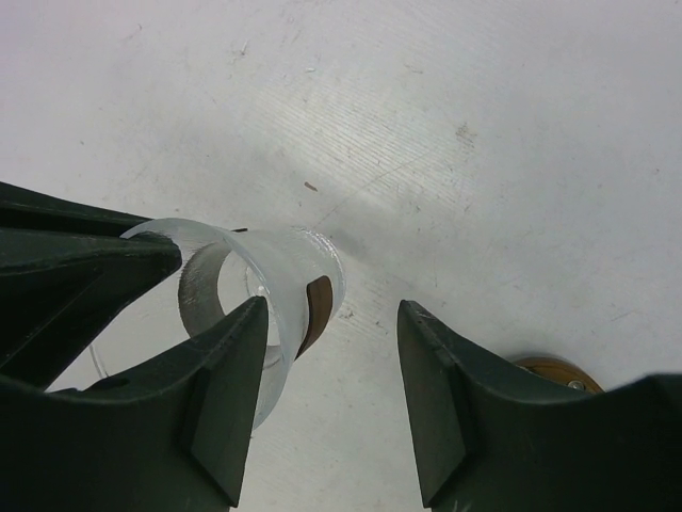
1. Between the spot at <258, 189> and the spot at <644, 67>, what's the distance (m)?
~0.306 m
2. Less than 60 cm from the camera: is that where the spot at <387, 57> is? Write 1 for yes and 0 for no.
1
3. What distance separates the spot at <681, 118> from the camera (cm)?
~30.0 cm
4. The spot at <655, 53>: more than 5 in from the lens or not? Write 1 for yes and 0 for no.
1
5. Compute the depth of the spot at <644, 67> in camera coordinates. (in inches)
~11.8 in
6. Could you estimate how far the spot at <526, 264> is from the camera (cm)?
~33.1 cm
